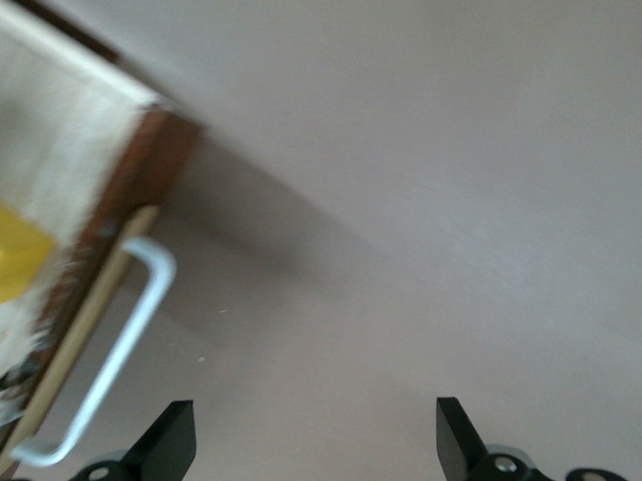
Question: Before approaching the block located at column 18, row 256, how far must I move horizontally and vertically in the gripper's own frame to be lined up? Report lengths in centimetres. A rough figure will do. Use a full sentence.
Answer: The sideways and vertical offset from the gripper's axis to the block located at column 18, row 256 is 18 cm left and 5 cm up.

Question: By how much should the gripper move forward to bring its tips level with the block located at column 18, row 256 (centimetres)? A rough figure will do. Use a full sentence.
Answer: The approach-axis offset between the TCP and the block located at column 18, row 256 is 9 cm.

